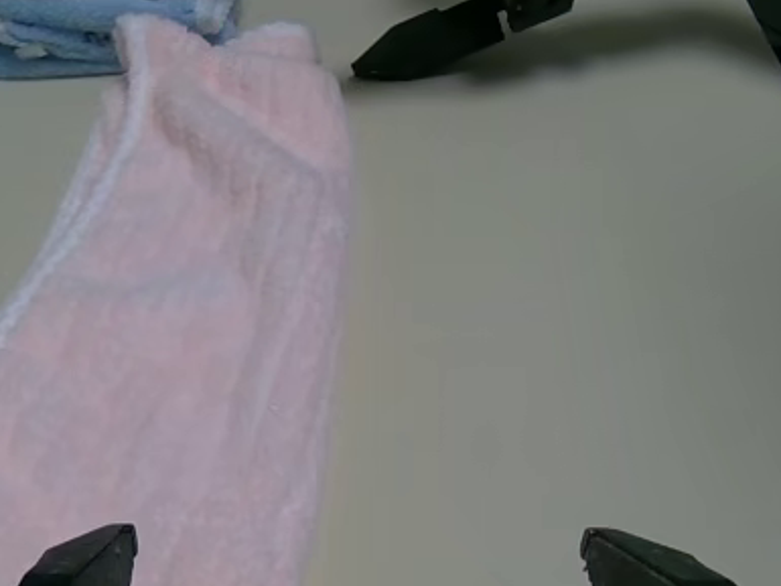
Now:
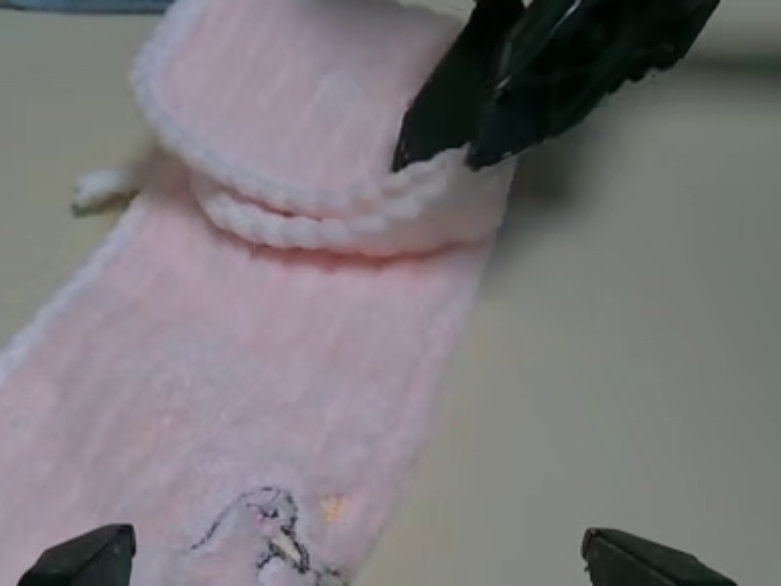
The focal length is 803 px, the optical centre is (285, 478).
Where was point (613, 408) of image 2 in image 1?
[528, 472]
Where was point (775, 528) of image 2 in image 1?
hidden
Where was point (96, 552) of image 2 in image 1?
on the gripper
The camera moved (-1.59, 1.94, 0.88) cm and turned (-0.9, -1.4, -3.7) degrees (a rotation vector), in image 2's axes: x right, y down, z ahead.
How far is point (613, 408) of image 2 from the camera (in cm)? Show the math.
Same point in image 1: (528, 472)
Lens distortion: small
Corrected for the turn = (528, 472) rotated by (0.9, 1.4, 3.7) degrees = (550, 476)
Disparity in y = 476 - 408 = 68 px
Pixels from centre = 476 - 478 = -2 px
Depth = (focal length * move down - pixels from centre * move ahead) / disparity = (803 * 1.94 - (-2) * 0.88) / 68 = (1557.82 - (-1.76)) / 68 = 1559.58 / 68 = 22.9 cm
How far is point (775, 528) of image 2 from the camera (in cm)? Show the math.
Same point in image 1: hidden, so can't triangulate
Depth by eye: about 20.3 cm
